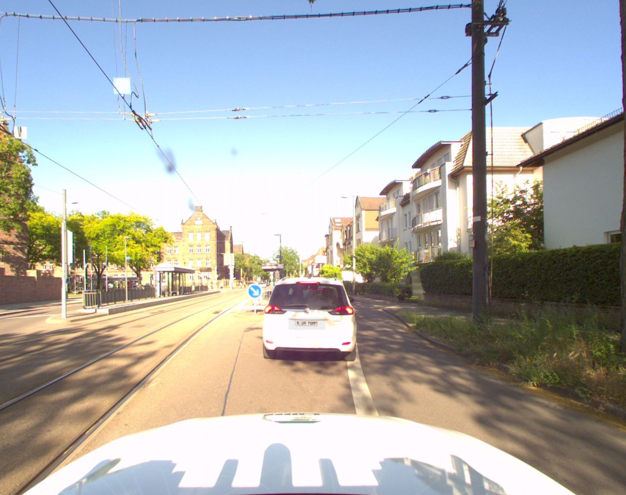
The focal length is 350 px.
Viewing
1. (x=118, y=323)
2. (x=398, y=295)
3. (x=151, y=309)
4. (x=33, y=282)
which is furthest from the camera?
(x=33, y=282)

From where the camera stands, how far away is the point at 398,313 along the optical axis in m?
15.6

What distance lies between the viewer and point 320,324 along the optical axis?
6.40 m

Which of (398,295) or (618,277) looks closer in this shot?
(618,277)

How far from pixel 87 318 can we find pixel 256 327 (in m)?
8.73

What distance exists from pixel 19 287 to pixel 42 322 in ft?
58.1

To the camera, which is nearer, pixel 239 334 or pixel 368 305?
pixel 239 334

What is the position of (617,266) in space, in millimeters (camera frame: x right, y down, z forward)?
(4156, 282, 5163)

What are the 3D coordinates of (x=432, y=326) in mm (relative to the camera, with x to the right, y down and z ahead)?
(3453, 2311, 10370)

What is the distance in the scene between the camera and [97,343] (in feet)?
28.7

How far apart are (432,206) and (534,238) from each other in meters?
11.0

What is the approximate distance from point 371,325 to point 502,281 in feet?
16.0

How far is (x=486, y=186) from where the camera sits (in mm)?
9188

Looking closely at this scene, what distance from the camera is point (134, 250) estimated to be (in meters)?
49.8

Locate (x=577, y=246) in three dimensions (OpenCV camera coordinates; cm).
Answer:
(726, 2, 1037)

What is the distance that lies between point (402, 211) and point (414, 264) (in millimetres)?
6287

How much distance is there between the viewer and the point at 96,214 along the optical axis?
5632 cm

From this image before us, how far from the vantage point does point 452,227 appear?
2574 cm

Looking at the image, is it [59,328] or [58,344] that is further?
[59,328]

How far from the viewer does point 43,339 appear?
937 cm

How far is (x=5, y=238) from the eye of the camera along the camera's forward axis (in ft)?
114

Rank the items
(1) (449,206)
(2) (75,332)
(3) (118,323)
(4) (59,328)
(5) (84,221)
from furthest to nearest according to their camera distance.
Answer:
(5) (84,221) > (1) (449,206) > (3) (118,323) > (4) (59,328) > (2) (75,332)

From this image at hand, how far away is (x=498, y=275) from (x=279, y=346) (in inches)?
393
